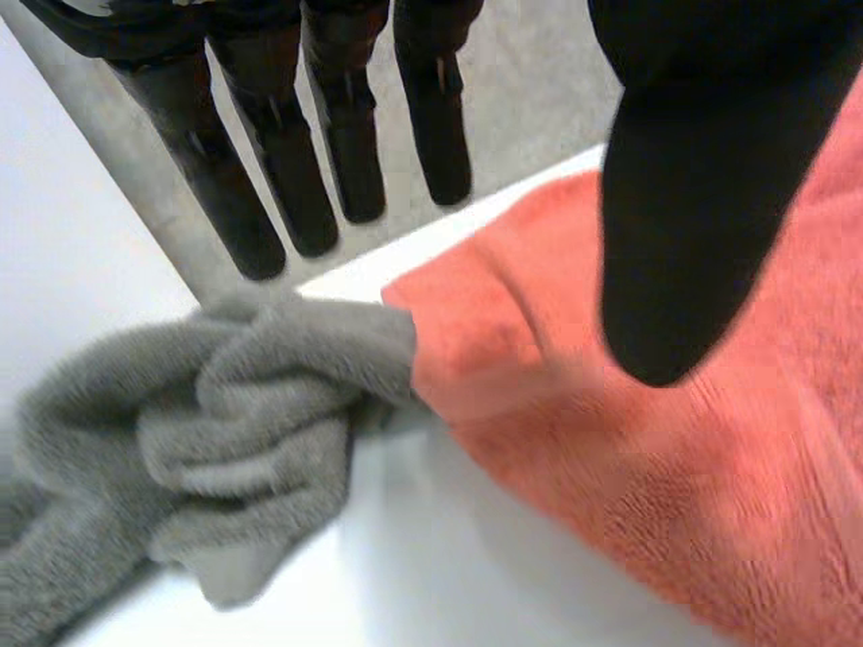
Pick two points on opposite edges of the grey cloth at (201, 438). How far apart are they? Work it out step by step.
Physical size ≈ 12.2 cm
Edges: (178, 323), (235, 603)
Size in the image = √((235 - 178)² + (603 - 323)²) = 286 px
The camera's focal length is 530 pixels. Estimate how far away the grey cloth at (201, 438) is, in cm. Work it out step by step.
Distance from the camera = focal length × physical size / size in the image = 530 × 12.2 / 286 = 22.6 cm
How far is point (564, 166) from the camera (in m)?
0.599
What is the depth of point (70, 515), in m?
0.211
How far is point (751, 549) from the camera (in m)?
0.135
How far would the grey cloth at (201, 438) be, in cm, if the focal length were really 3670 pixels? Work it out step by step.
Distance from the camera = focal length × physical size / size in the image = 3670 × 12.2 / 286 = 156.6 cm
